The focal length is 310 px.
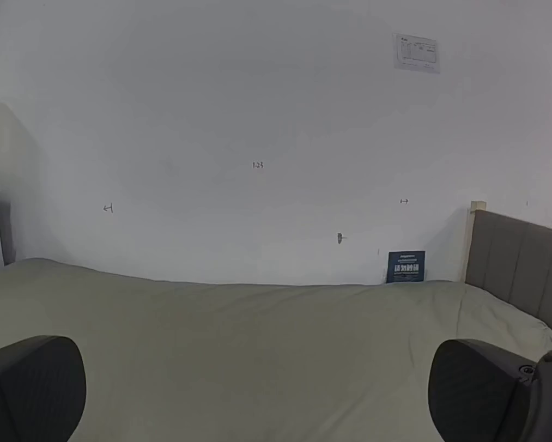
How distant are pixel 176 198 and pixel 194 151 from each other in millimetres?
201

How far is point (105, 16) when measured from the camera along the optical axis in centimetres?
104.1

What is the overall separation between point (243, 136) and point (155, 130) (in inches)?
14.40

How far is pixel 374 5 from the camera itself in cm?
107.0

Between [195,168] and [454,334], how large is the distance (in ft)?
3.523

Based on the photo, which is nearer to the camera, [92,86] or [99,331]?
[99,331]

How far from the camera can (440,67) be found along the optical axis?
44.33 inches

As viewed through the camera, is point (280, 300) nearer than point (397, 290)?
Yes

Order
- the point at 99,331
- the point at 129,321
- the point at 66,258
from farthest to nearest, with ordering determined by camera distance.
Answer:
the point at 66,258
the point at 129,321
the point at 99,331

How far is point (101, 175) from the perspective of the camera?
1.172 metres

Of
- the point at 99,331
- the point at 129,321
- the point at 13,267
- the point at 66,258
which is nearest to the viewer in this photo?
the point at 99,331

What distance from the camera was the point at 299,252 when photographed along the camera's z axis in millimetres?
1245

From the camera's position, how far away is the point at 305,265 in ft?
4.115

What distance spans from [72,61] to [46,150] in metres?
0.428

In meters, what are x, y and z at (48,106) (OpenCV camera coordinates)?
(-1.052, -0.507, 1.108)

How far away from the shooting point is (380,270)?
50.01 inches

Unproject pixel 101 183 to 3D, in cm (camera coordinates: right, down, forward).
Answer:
(-74.3, -14.6, 117.8)

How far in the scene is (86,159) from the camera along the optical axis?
1158 mm

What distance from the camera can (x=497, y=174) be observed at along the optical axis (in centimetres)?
121.7

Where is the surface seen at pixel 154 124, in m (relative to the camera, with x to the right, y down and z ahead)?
(-0.490, -0.384, 1.143)

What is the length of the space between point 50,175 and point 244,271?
995 millimetres

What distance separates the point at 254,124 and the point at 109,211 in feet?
2.337
